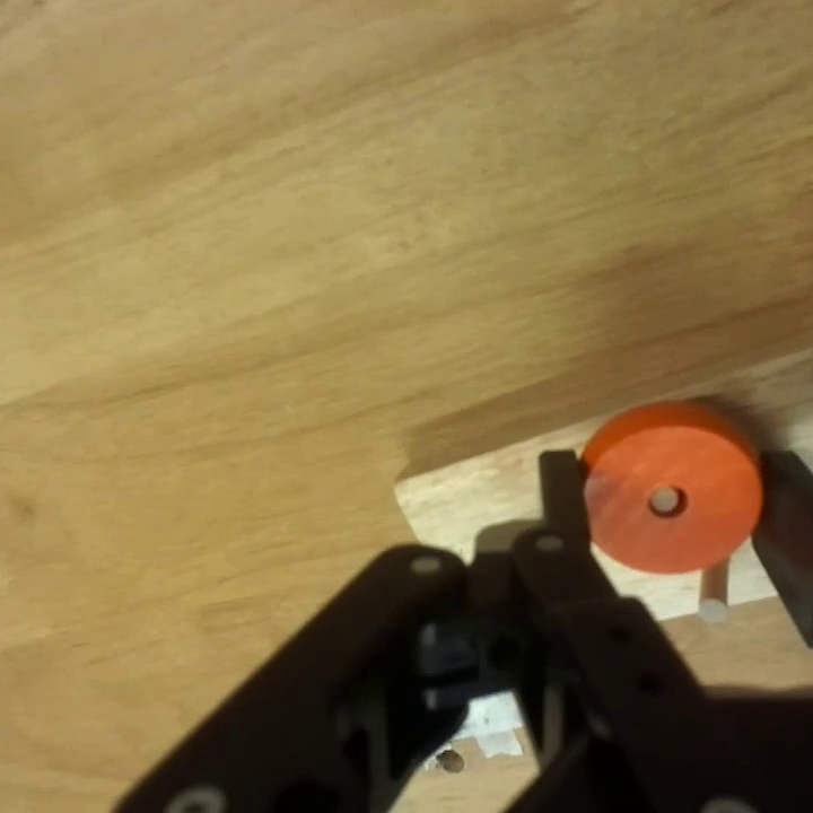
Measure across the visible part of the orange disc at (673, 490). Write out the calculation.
Actual span ~ 3.4 cm
Endpoints: (661, 404), (685, 571)
Span in the image = sqrt((685 - 661)**2 + (571 - 404)**2) = 169 px
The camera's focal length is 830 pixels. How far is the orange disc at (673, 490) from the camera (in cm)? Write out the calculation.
Distance = focal length * actual span / span in the image = 830 * 3.4 / 169 = 16.7 cm
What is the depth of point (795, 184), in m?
0.163
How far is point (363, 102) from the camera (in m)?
0.178
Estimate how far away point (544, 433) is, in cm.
18.7
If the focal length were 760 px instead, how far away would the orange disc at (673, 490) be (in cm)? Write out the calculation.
Distance = focal length * actual span / span in the image = 760 * 3.4 / 169 = 15.3 cm
